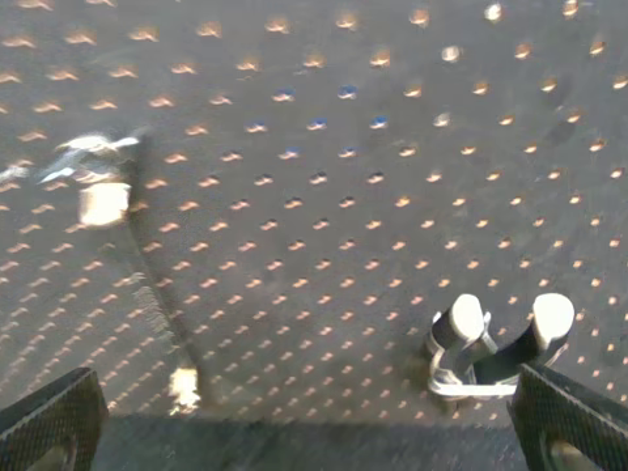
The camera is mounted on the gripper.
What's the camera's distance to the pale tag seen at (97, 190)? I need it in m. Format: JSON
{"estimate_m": 0.173}
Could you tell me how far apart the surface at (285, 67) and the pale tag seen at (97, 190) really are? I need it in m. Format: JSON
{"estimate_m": 0.092}
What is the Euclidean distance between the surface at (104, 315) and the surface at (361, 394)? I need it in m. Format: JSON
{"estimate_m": 0.177}
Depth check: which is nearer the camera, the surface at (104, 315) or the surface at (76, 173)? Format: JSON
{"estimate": "surface at (76, 173)"}
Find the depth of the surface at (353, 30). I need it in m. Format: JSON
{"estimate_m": 0.155}
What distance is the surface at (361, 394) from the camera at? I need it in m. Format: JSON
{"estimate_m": 0.292}
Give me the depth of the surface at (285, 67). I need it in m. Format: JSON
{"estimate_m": 0.163}
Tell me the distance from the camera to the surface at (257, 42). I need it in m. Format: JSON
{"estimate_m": 0.158}
